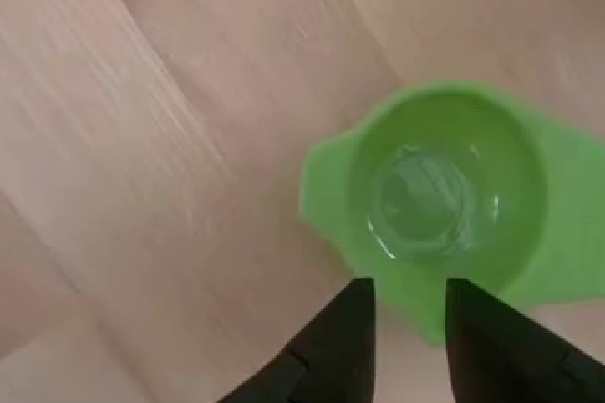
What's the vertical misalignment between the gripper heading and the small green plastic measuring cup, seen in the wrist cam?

Up 1.0 centimeters.

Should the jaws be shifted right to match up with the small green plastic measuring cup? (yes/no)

Yes.

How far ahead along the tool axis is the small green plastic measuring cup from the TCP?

2.4 centimeters.

